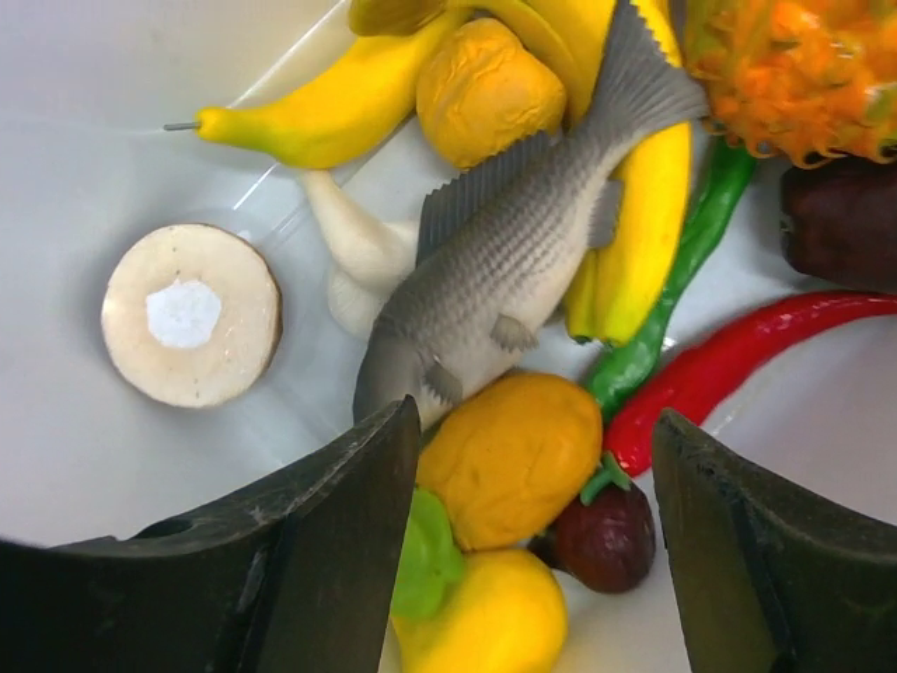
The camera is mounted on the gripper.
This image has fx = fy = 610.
- How wide is the small white label at (185, 304) from the gripper's point of view? (in mm)
= 31
- How far does the camera sit from the fish? (in mm)
= 236
- Do you think the small white label at (185, 304) or the pineapple at (837, 77) is closer to the camera?
= pineapple
